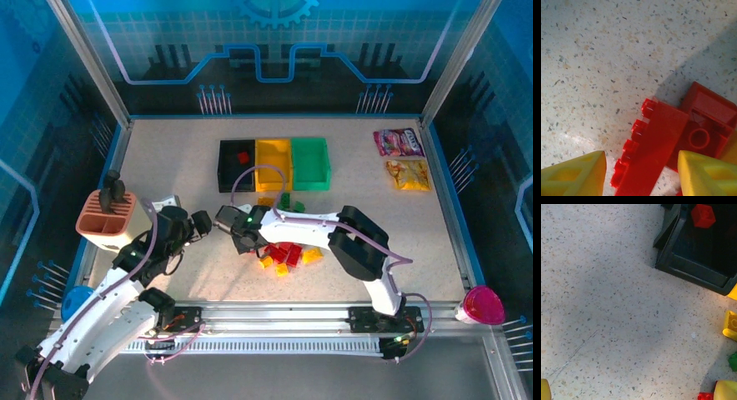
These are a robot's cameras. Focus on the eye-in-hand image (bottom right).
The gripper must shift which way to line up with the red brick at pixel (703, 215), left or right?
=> right
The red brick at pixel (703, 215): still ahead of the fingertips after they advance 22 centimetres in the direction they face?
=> yes
